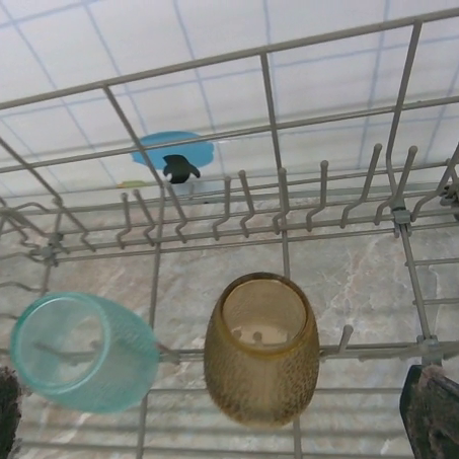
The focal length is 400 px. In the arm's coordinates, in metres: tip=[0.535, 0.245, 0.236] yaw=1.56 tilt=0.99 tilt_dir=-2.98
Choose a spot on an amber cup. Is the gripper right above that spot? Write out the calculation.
Amber cup: pixel (262, 350)
Going straight down, the gripper lands at: (287, 441)
Offset right in the image ≈ 0.003 m
Offset up in the image ≈ 0.033 m
Image right, in the arm's axes = (cos(yaw), sin(yaw)) = (cos(1.56), sin(1.56)) = (0.011, 1.000)
Image up, in the arm's axes = (-sin(yaw), cos(yaw)) = (-1.000, 0.011)
Move = offset right × image right + offset up × image up = 0.003 × (0.011, 1.000) + 0.033 × (-1.000, 0.011) = (-0.033, 0.003) m
New position = tip + move = (0.535, 0.245) + (-0.033, 0.003) = (0.502, 0.248) m
Length of the move = √((-0.033)² + 0.003²) = 0.033 m
Lined up (within 0.02 m)? 0.033 ≥ 0.02, so no
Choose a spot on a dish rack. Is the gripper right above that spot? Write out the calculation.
Dish rack: pixel (67, 243)
Going straight down, the gripper lands at: (287, 441)
Offset right in the image ≈ -0.203 m
Offset up in the image ≈ 0.185 m
Image right, in the arm's axes = (cos(yaw), sin(yaw)) = (cos(1.56), sin(1.56)) = (0.011, 1.000)
Image up, in the arm's axes = (-sin(yaw), cos(yaw)) = (-1.000, 0.011)
Move = offset right × image right + offset up × image up = -0.203 × (0.011, 1.000) + 0.185 × (-1.000, 0.011) = (-0.187, -0.201) m
New position = tip + move = (0.535, 0.245) + (-0.187, -0.201) = (0.348, 0.044) m
Length of the move = √((-0.187)² + (-0.201)²) = 0.275 m
Lined up (within 0.02 m)? 0.275 ≥ 0.02, so no
